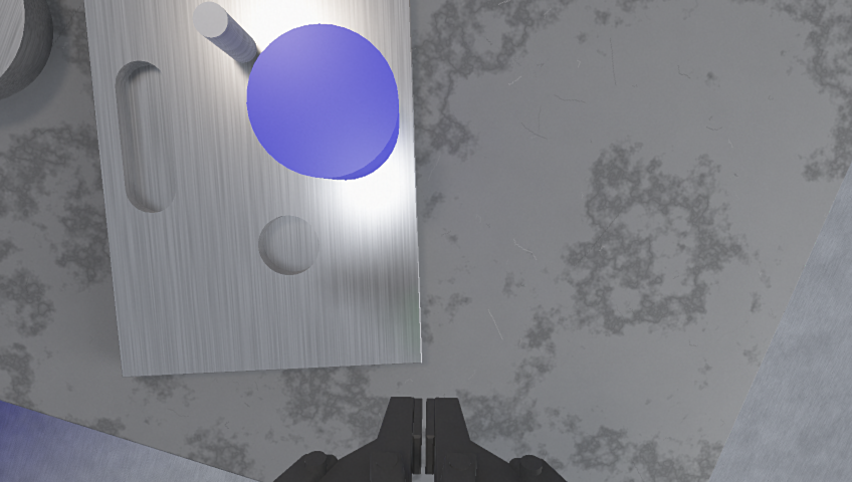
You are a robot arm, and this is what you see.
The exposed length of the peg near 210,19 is 36 millimeters.
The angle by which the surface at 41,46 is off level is 79 deg.
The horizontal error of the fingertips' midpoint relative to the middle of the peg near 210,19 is 142 millimeters.
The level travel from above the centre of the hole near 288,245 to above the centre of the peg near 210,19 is 88 millimeters.
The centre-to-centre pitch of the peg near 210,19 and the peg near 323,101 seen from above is 54 millimeters.
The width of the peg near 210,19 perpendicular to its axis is 12 millimeters.
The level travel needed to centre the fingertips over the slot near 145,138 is 143 millimeters.
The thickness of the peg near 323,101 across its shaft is 49 millimeters.
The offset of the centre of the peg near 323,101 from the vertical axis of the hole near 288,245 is 60 millimeters.
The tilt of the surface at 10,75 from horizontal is 89 deg.
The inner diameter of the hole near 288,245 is 27 millimeters.
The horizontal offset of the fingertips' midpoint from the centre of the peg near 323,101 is 94 millimeters.
